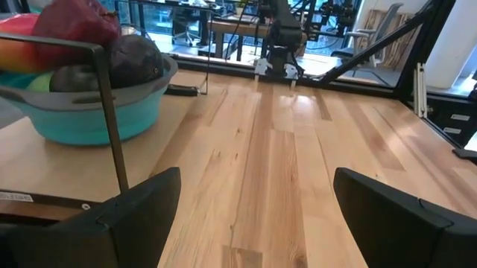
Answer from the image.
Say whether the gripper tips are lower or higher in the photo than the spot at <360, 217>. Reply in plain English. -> The gripper tips are higher in the photo.
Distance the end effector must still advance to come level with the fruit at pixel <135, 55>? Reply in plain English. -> The approach-axis offset between the TCP and the fruit at pixel <135, 55> is 156 mm.
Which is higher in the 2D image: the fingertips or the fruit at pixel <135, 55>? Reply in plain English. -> The fruit at pixel <135, 55> is higher in the 2D image.
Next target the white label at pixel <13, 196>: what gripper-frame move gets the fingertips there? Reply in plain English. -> The hand-frame displacement from the fingertips to the white label at pixel <13, 196> is 217 mm to the left, 71 mm down and 89 mm forward.
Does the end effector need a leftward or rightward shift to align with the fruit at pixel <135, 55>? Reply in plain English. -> To reach the fruit at pixel <135, 55>, the hand has to go left.
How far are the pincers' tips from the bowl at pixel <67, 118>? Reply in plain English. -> Distance from the claw tips to the bowl at pixel <67, 118> is estimated at 231 mm.
